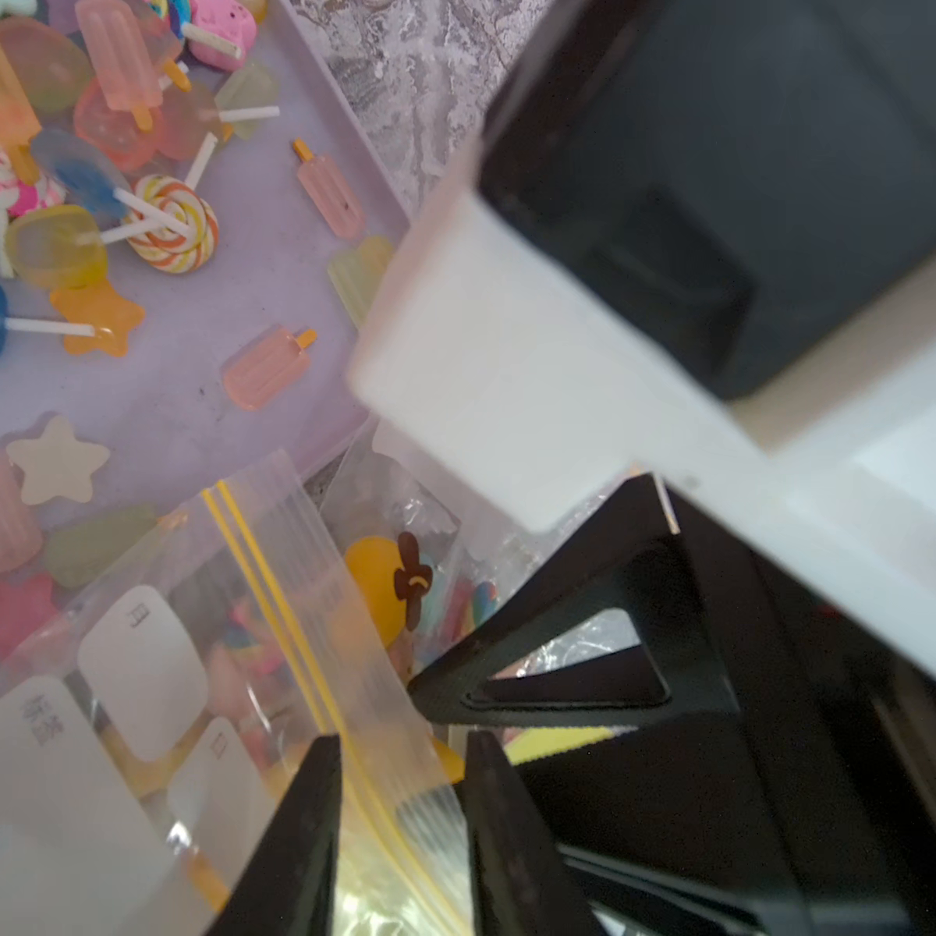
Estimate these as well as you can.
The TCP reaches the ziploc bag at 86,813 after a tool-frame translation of 54 millimeters left, 3 millimeters down and 8 millimeters back.
